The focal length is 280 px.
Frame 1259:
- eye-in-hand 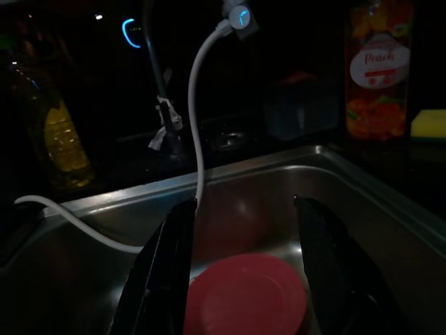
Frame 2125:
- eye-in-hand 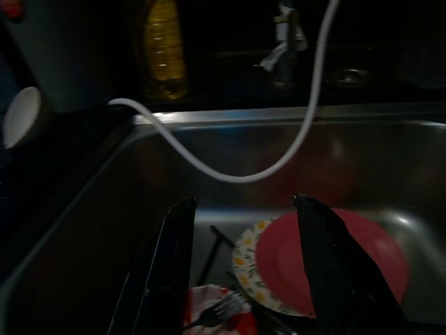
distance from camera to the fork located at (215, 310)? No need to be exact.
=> ~340 mm
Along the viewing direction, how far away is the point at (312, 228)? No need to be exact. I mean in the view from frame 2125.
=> ~91 mm
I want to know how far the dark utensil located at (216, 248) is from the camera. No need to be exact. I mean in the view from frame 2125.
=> ~474 mm
